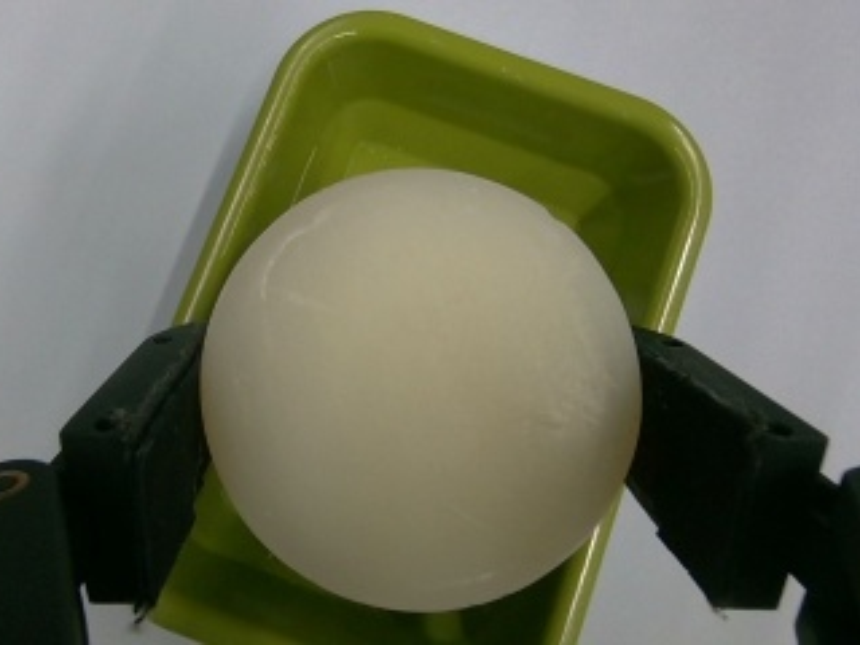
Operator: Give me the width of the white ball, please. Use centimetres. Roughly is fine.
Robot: 6 centimetres
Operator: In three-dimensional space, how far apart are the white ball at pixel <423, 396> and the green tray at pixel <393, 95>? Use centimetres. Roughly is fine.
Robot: 9 centimetres
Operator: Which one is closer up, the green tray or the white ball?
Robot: The white ball
